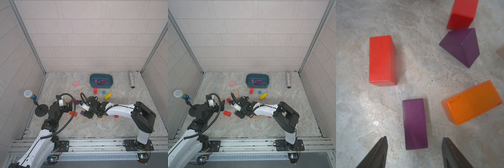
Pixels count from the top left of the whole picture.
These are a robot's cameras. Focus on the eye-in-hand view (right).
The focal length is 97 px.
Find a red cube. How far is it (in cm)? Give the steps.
Position in the image: (462, 11)
Edge pixels: (451, 10), (474, 17)
Apparent size = √((474 - 451)² + (17 - 10)²) = 24 px
Actual size ≈ 3.2 cm
Depth = focal length · actual size / apparent size = 97 · 3.2 / 24 = 12.9 cm
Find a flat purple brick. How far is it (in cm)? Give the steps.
Position in the image: (414, 123)
Edge pixels: (404, 125), (426, 123)
Apparent size = √((426 - 404)² + (125 - 123)²) = 22 px
Actual size ≈ 2.9 cm
Depth = focal length · actual size / apparent size = 97 · 2.9 / 22 = 12.8 cm
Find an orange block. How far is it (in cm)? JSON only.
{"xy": [473, 102], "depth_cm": 11.2}
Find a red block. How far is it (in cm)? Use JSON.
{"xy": [381, 61], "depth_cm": 12.6}
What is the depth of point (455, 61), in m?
0.151
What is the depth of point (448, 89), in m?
0.145
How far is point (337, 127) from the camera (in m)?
0.146
